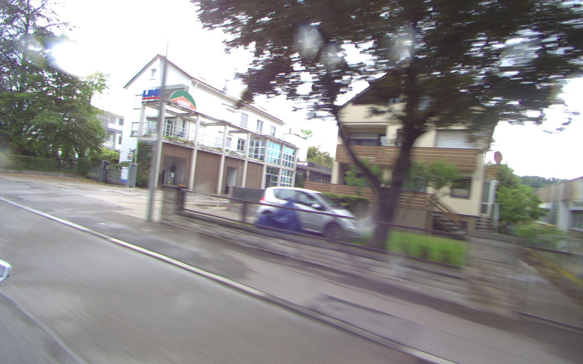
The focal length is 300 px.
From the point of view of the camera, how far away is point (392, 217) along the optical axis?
7.62m

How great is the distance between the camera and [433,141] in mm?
18096

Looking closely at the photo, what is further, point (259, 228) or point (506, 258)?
point (259, 228)

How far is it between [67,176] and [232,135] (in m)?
15.3

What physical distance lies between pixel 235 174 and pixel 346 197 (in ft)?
50.1

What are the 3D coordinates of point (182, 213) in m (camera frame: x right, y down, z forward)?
(-3.04, 0.63, 8.28)

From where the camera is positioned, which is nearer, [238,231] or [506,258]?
[506,258]

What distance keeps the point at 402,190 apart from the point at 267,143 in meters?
27.2

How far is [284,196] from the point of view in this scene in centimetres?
1237

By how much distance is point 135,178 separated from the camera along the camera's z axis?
67.5 ft

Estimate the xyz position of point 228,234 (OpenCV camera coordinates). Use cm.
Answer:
(-158, 105, 736)

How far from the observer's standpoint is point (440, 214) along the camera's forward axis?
17.8 metres

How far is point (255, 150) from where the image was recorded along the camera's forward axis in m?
34.6

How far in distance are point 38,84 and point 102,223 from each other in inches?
784

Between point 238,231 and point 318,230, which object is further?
point 318,230

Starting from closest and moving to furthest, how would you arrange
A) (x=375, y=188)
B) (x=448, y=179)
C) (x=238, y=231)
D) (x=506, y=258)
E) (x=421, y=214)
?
(x=506, y=258) → (x=238, y=231) → (x=375, y=188) → (x=448, y=179) → (x=421, y=214)

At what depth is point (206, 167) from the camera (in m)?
26.5

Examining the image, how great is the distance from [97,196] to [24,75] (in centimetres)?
1456

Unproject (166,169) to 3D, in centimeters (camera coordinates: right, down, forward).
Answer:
(-1081, -173, 2558)

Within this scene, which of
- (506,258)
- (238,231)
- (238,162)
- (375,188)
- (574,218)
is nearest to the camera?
(506,258)

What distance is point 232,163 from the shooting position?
97.9ft

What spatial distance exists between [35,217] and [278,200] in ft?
22.7

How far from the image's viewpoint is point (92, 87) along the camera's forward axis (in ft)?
85.8
